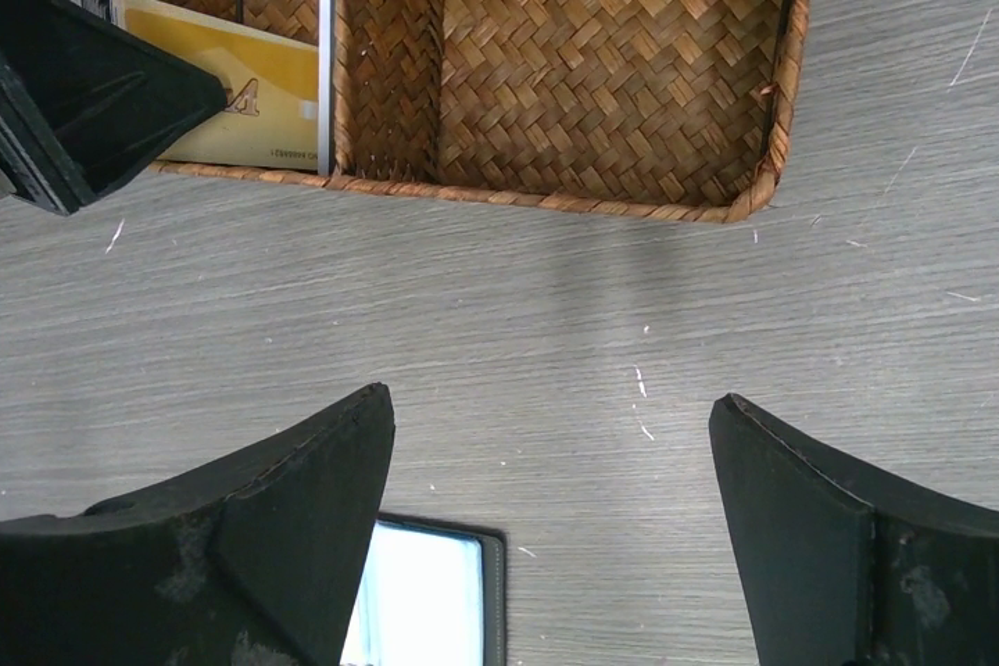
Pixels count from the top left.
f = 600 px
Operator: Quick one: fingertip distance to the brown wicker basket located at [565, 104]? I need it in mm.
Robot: 169 millimeters
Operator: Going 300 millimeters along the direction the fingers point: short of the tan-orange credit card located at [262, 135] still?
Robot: no
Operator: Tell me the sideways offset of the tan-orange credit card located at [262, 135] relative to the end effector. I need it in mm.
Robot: 124 millimeters left
